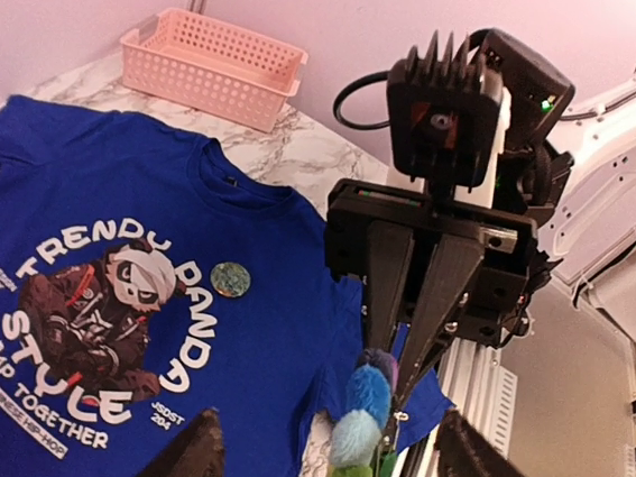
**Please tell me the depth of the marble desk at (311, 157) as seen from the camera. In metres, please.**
about 0.61 m

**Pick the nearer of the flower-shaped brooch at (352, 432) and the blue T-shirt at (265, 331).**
the flower-shaped brooch

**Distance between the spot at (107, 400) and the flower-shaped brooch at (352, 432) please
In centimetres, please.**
about 29 cm

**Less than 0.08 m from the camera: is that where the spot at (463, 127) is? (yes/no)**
no

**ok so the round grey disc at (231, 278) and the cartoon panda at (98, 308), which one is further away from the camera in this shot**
the round grey disc

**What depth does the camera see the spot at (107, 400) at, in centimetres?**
about 28 cm

